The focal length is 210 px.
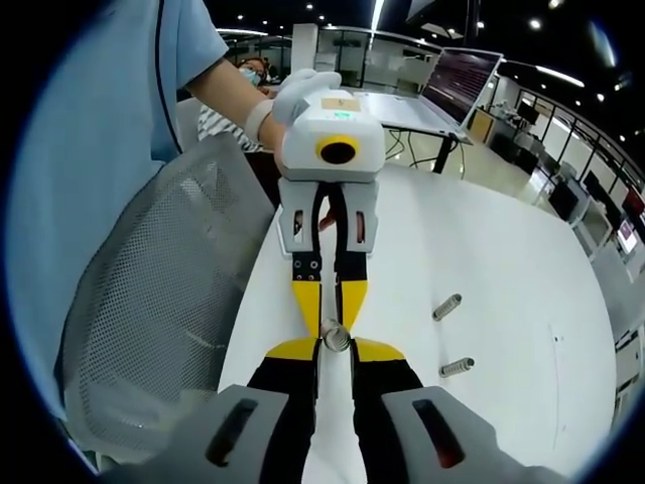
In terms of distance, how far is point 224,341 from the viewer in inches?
10.29

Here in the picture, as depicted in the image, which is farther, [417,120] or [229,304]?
[417,120]

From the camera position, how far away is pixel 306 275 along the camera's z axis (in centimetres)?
16.1

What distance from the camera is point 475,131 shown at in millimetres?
3456

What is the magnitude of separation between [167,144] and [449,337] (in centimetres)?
45.5

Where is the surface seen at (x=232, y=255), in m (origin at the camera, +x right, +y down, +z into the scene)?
(-0.148, 0.013, 0.296)

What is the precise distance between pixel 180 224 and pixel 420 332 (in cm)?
33.6

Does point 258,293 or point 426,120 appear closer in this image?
point 258,293

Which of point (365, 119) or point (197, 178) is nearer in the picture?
point (365, 119)

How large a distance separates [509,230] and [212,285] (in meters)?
0.639

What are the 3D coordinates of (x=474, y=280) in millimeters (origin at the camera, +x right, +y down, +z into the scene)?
(244, 58, 303)

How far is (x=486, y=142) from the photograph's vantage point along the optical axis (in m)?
3.229

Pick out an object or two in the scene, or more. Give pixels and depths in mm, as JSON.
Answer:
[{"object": "laptop", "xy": [459, 85], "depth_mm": 346}]

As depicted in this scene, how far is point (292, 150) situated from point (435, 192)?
1.483 feet

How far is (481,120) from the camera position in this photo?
317.6cm

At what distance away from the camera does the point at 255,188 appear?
33.9 cm

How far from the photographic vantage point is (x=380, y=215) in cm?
38.8

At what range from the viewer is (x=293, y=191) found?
162 mm
